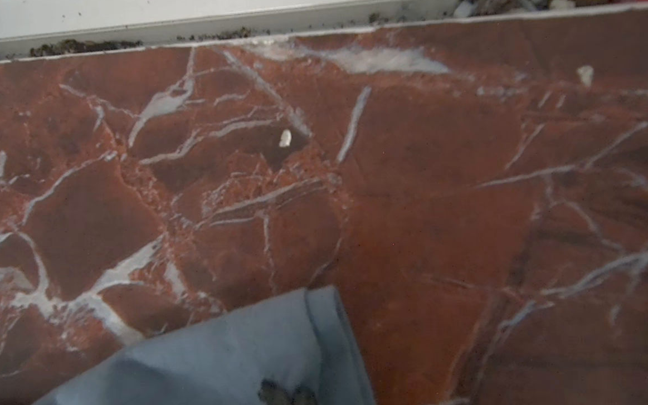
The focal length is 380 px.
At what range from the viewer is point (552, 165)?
103 millimetres

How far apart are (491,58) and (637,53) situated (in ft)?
0.112

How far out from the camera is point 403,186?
0.349ft

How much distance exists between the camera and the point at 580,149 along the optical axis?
4.03 inches

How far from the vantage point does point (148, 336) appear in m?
0.110

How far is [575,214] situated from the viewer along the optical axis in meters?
0.101

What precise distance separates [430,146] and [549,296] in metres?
0.045

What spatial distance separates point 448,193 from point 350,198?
0.086 feet

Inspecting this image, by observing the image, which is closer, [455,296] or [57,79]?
[455,296]

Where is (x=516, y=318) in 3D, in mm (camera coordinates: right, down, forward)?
(47, 27, 100)

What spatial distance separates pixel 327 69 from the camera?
112 millimetres

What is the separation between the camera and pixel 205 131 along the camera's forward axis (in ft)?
0.376

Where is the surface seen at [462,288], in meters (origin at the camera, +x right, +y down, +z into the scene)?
(0.035, 0.021, 0.102)

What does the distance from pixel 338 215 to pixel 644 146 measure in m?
0.077

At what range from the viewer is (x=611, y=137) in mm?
102

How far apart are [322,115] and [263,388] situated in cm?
7.1

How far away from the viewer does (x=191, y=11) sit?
141 millimetres

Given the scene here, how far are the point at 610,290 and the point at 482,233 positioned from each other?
1.21 inches

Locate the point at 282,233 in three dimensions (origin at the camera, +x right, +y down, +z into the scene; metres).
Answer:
(-0.013, 0.008, 0.109)
